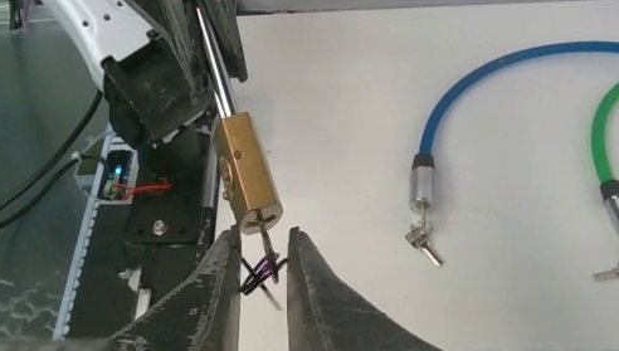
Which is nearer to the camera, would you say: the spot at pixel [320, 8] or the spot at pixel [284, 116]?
the spot at pixel [284, 116]
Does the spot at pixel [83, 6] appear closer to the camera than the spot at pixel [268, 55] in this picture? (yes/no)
yes
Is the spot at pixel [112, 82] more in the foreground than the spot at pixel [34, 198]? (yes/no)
yes
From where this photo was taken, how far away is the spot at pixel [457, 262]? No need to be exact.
approximately 49 cm
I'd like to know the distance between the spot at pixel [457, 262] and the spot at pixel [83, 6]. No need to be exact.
approximately 39 cm
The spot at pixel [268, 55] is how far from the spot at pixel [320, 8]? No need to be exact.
approximately 16 cm
